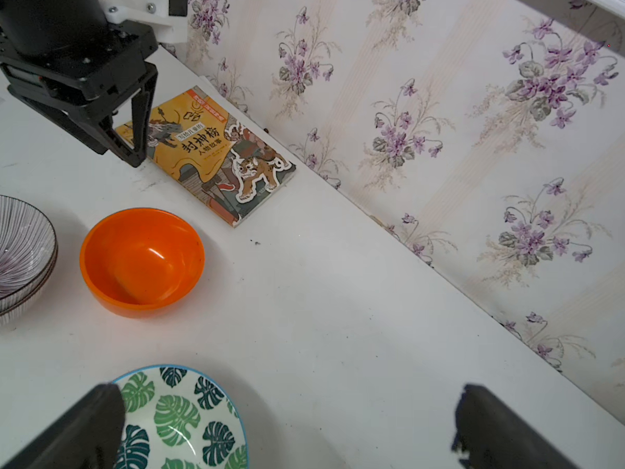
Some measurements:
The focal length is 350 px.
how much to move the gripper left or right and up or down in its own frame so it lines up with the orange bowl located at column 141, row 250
Left 6.2 inches; down 4.9 inches

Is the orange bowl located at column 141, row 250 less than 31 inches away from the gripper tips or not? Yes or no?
Yes

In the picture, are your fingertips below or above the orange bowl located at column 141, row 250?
Below

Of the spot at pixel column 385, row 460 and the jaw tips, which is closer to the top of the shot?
The jaw tips

